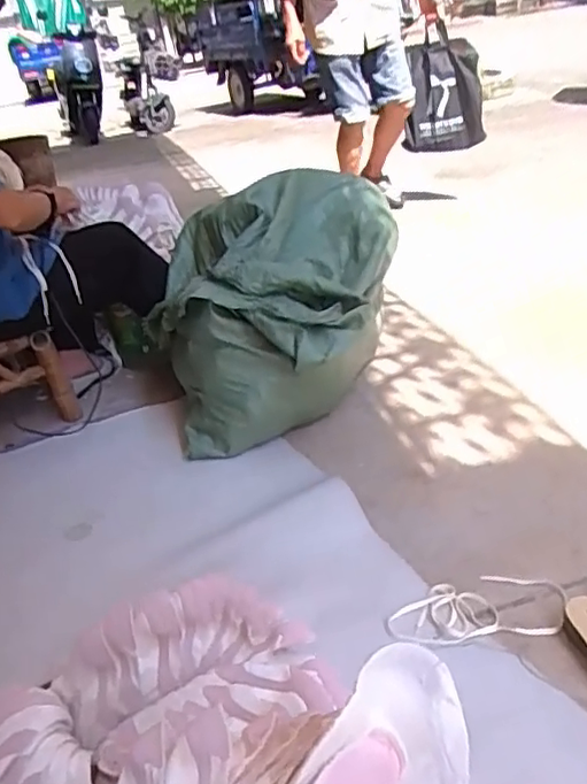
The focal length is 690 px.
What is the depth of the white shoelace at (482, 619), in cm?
100.1
